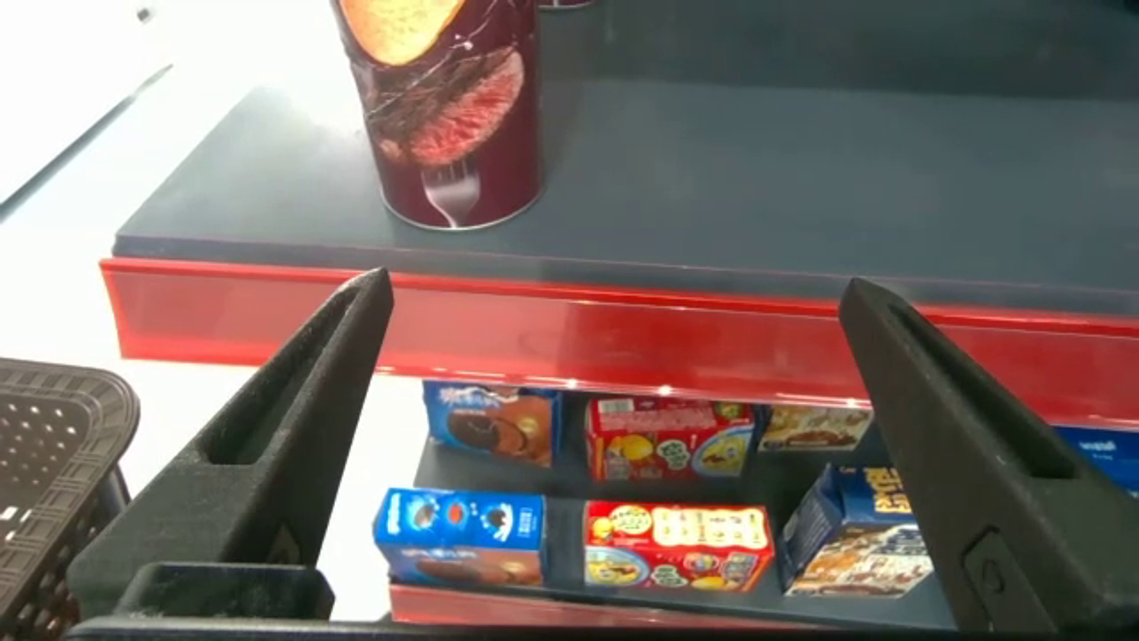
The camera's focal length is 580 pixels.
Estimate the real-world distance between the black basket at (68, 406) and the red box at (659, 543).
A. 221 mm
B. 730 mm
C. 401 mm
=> C. 401 mm
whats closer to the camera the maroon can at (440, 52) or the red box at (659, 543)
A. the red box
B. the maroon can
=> B. the maroon can
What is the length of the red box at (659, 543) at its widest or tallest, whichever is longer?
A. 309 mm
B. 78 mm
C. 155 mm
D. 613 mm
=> C. 155 mm
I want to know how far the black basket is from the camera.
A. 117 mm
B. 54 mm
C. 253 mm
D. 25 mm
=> C. 253 mm
